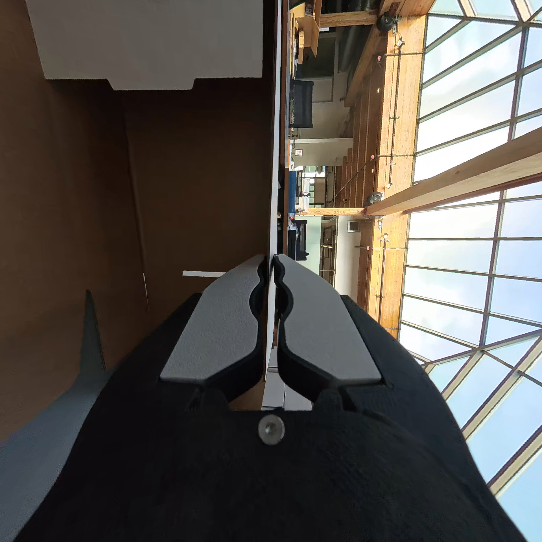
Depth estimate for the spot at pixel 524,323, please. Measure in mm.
4404 mm
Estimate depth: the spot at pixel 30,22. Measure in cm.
9.6 cm
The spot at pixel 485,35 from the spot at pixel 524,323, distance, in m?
5.975 m
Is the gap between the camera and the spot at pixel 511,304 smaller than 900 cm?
yep
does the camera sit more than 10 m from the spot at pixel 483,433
nope
